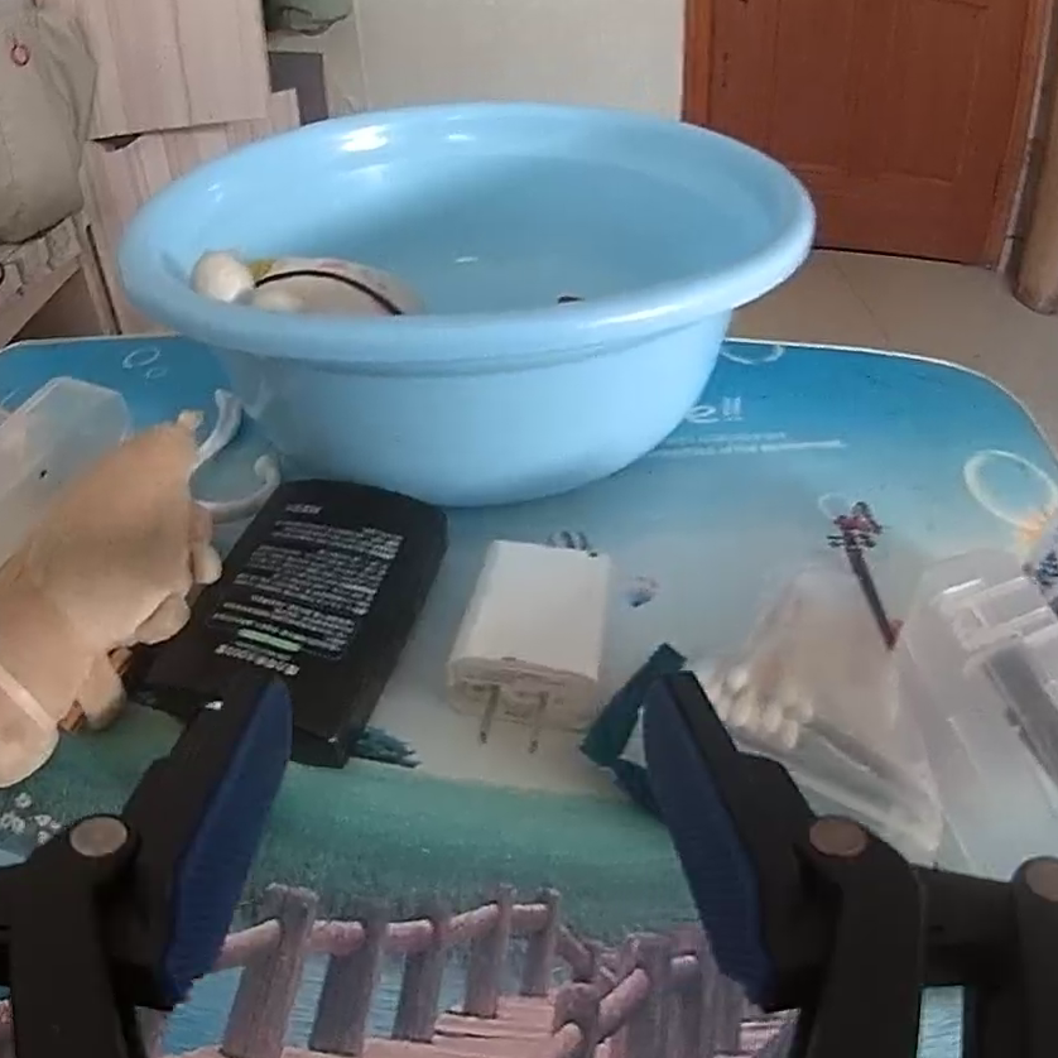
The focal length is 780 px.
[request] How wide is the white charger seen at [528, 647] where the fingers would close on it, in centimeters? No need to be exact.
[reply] 4 centimeters
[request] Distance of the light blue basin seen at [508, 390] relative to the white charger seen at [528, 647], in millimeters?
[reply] 68 millimeters
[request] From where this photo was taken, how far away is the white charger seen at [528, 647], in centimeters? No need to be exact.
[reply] 19 centimeters
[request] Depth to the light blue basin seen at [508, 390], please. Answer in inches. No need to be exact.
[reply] 8 inches
